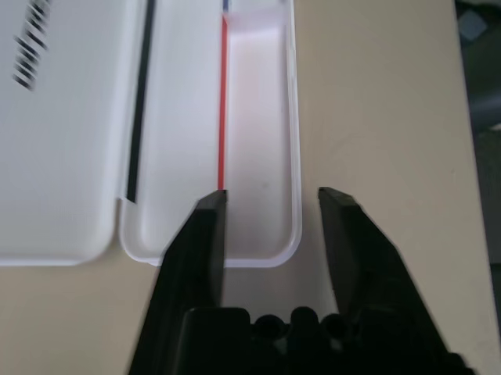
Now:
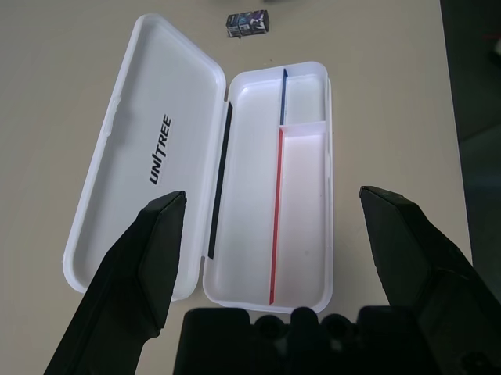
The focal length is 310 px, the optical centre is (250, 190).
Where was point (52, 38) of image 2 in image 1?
out of view
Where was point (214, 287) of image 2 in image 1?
[140, 241]
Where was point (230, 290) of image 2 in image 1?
[163, 243]
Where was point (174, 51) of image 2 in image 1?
out of view
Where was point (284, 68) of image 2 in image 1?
out of view
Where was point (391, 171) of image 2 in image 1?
[373, 74]
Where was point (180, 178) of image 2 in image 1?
[73, 84]
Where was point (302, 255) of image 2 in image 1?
[260, 189]
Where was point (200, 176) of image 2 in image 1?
[110, 87]
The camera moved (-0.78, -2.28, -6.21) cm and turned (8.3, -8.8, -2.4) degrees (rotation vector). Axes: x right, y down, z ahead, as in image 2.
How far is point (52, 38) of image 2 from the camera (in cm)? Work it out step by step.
Same point in image 1: out of view, so can't triangulate
Depth ≈ 42.0 cm
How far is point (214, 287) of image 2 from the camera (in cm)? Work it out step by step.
Same point in image 1: (140, 241)
Lens distortion: small
Corrected for the turn = (140, 241) rotated by (-8.3, 8.8, 2.4) degrees = (186, 282)
Shift in x = 186 − 214 = -28 px
Pixels from centre = 186 − 250 = -64 px
Depth = (focal length × move right − pixels from centre × move ahead) / shift = (310 × (-0.78) − (-64) × (-6.21)) / (-28) = (-241.8 − 397.44) / (-28) = -639.24 / (-28) = 22.8 cm
